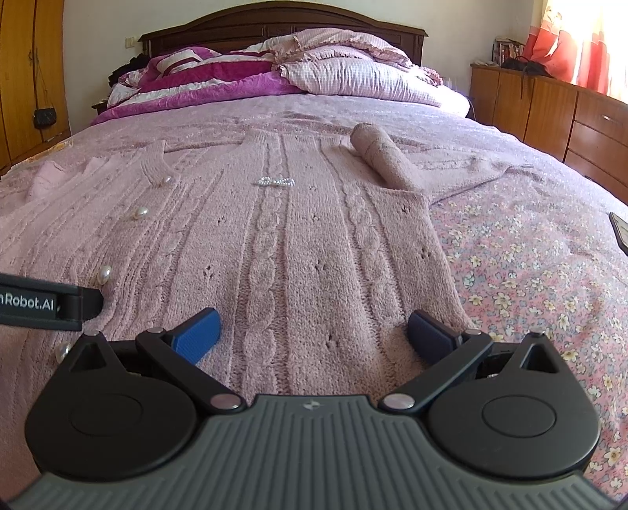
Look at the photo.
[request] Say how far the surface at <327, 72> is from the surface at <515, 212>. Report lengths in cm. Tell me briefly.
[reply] Roughly 110.8 centimeters in a straight line.
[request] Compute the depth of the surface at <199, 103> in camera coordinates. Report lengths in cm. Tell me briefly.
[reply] 104.9 centimeters or so.
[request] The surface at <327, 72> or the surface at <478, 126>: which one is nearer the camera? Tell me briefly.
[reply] Closer: the surface at <478, 126>
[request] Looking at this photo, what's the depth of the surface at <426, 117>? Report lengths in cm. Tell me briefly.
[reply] Close to 81.8 centimeters.
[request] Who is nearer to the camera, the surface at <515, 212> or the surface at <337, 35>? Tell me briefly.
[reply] Going with the surface at <515, 212>.
